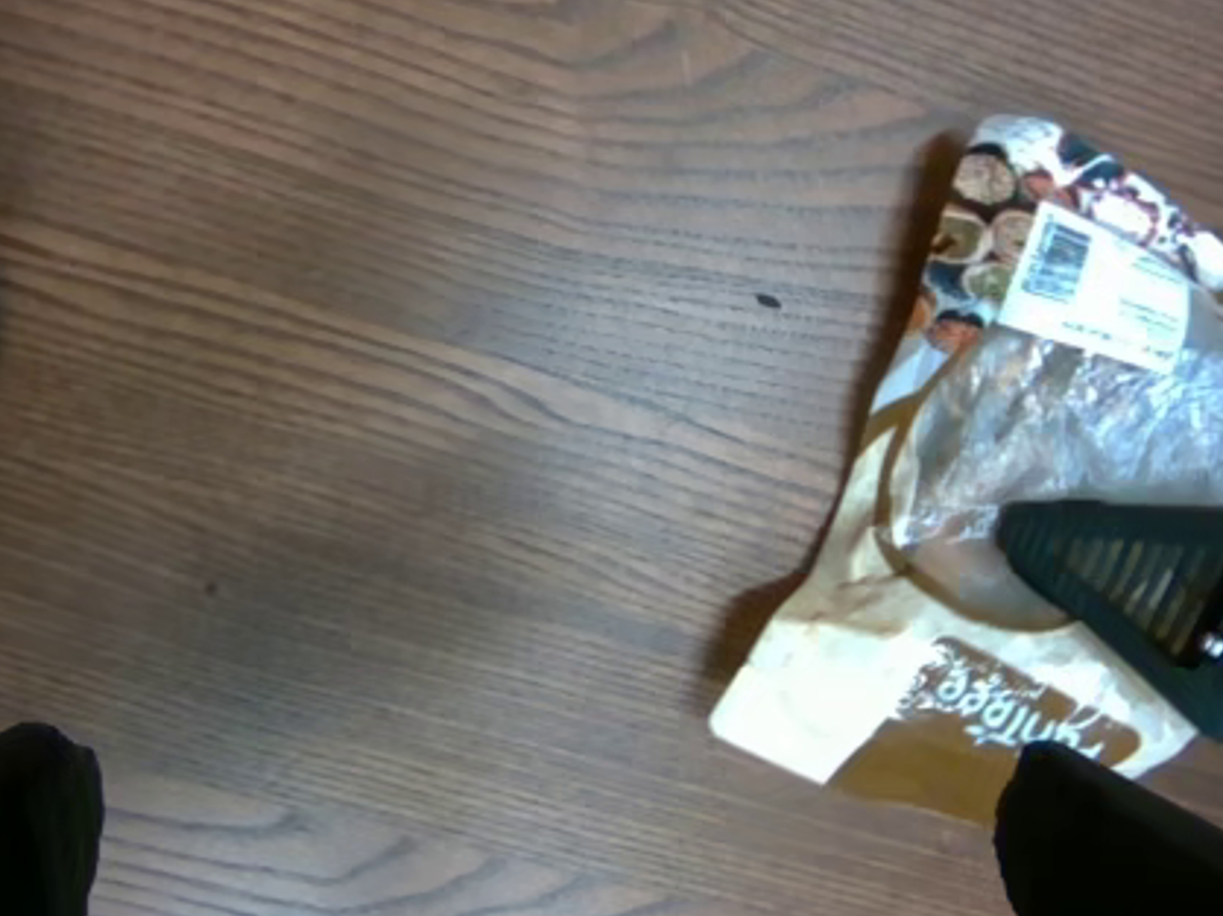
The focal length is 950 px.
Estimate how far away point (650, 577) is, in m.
0.320
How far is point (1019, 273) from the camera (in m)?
0.289
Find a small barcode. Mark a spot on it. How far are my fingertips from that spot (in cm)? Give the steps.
Where the fingertips would meet: at (533, 784), depth ≈ 9.5 cm
Small barcode: at (1060, 253), depth ≈ 28.8 cm
Forward = object depth − fingertip depth = 28.8 − 9.5 = 19.3 cm
Right of the fingertips ≈ 15.9 cm
Down from the fingertips ≈ -9.3 cm
Total distance = √(forward² + right² + down²) = √(19.3² + 15.9² + (-9.3)²) = 26.7 cm
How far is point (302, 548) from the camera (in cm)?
30.8
